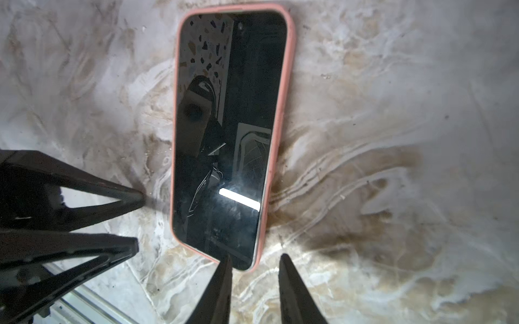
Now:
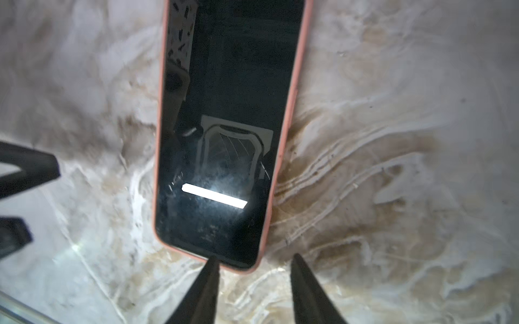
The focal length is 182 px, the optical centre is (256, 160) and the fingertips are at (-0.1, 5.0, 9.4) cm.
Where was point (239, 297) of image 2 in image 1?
[243, 291]
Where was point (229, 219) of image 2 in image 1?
[229, 224]
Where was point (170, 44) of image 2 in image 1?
[185, 73]
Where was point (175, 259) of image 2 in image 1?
[189, 254]
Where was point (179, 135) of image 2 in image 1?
[191, 150]
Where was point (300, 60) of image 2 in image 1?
[285, 84]
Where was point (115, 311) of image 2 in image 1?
[145, 294]
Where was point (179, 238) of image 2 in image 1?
[190, 238]
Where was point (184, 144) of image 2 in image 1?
[196, 158]
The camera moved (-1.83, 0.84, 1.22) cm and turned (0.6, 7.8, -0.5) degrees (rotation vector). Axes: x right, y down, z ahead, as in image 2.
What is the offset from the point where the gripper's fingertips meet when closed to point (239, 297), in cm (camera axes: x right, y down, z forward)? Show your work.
Same point in image 1: (243, 291)
Lens distortion: small
Corrected for the turn = (243, 291) rotated by (-0.6, -7.8, 0.5) degrees = (216, 296)
Disparity in x = 216 - 239 = -23 px
Pixels from centre = 216 - 256 = -40 px
Depth = (focal length * move right - pixels from centre * move ahead) / disparity = (182 * (-1.83) - (-40) * 1.22) / (-23) = (-333.06 - (-48.8)) / (-23) = -284.26 / (-23) = 12.4 cm
Right of the camera: about -1.1 cm
Down from the camera: about 8.8 cm
From the fingertips = (right, down, depth) - fingertips = (-1.1, 8.8, 12.4) - (-0.1, 5.0, 9.4) = (-1.0, 3.8, 3.0) cm
If I closed now, would that point be between the fingertips? no
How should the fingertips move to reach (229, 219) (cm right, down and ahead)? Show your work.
Same point in image 1: (229, 224)
Lens distortion: small
Corrected for the turn = (229, 224) rotated by (-0.6, -7.8, 0.5) degrees = (202, 228)
Disparity in x = 202 - 229 = -27 px
Pixels from centre = 202 - 256 = -54 px
Depth = (focal length * move right - pixels from centre * move ahead) / disparity = (182 * (-1.83) - (-54) * 1.22) / (-27) = (-333.06 - (-65.88)) / (-27) = -267.18 / (-27) = 9.9 cm
Right of the camera: about -1.5 cm
Down from the camera: about 3.0 cm
From the fingertips = (right, down, depth) - fingertips = (-1.5, 3.0, 9.9) - (-0.1, 5.0, 9.4) = (-1.4, -2.0, 0.5) cm
If I closed now, would that point be between the fingertips? maybe
